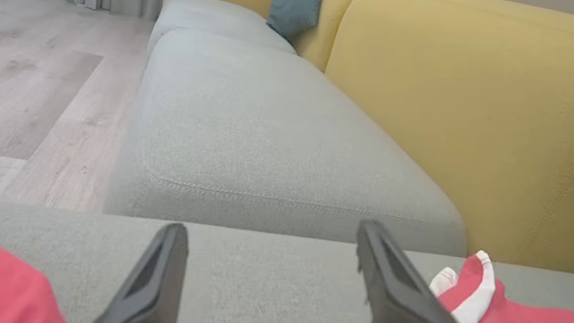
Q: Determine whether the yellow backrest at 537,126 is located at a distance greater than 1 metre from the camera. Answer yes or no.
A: No
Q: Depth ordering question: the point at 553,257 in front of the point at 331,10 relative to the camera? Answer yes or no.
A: Yes
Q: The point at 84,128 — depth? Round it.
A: 1.4 metres
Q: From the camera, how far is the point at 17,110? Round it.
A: 1.4 metres
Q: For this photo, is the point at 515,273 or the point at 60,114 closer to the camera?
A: The point at 515,273
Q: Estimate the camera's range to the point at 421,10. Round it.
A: 1.1 metres
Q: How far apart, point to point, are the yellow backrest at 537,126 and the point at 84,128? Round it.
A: 1.3 metres
